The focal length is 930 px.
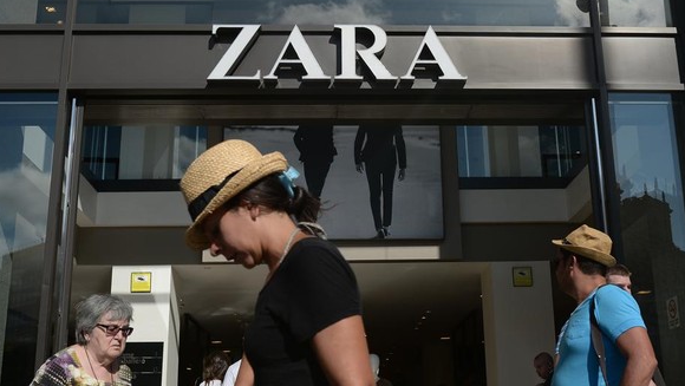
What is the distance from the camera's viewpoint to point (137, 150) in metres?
10.7

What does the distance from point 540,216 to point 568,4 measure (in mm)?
5252

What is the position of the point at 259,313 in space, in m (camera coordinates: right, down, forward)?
(-0.16, 0.23, 1.79)

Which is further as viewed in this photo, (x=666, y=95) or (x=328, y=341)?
(x=666, y=95)

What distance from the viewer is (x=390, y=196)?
10784 mm

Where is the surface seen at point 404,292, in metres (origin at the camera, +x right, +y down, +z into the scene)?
(0.89, 1.42, 13.35)

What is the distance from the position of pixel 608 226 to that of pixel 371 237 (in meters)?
5.45

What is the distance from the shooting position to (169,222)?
35.3ft

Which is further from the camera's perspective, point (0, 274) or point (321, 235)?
point (0, 274)

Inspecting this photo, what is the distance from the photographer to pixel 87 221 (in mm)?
10592

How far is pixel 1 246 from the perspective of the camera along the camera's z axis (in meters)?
5.39

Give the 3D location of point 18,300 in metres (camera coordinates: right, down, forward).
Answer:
(-1.83, 0.60, 5.27)

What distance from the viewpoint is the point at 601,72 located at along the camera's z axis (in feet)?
18.2

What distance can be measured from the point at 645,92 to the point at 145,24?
3.05 m

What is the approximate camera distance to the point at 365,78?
5.56 m

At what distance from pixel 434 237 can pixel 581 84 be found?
523 centimetres

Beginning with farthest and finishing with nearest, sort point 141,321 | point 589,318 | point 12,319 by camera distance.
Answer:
point 141,321, point 12,319, point 589,318

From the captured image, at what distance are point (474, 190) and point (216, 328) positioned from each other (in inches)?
304

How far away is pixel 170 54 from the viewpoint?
558cm

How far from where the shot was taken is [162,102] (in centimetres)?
568

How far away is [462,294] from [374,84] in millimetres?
8349

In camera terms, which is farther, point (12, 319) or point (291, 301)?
point (12, 319)

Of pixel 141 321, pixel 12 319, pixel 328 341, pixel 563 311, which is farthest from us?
pixel 563 311
